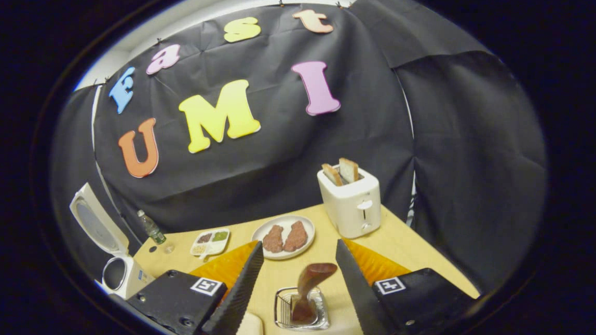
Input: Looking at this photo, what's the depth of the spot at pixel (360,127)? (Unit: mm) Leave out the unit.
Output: 718
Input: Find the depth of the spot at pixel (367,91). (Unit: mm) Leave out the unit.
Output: 684
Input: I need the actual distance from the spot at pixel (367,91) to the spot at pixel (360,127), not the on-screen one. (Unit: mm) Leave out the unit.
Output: 218
